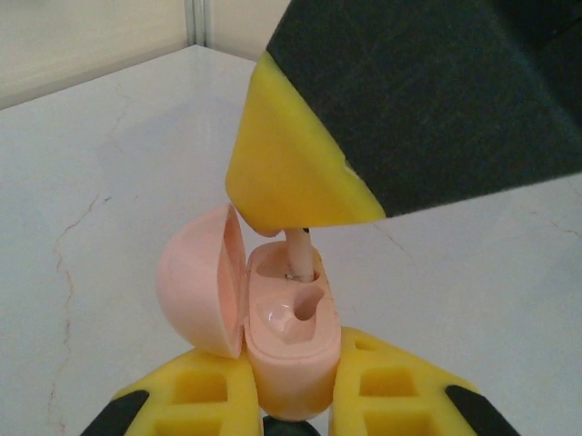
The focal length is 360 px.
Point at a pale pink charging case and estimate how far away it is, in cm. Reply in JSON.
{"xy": [215, 299], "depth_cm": 6.4}
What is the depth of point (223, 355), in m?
0.071
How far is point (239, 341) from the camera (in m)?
0.073
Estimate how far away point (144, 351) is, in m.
0.223
